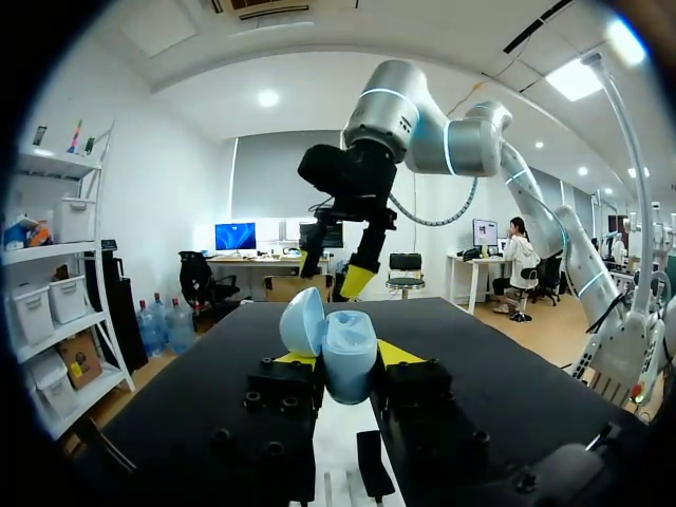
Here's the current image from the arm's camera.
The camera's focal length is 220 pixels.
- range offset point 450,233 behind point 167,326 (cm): 138
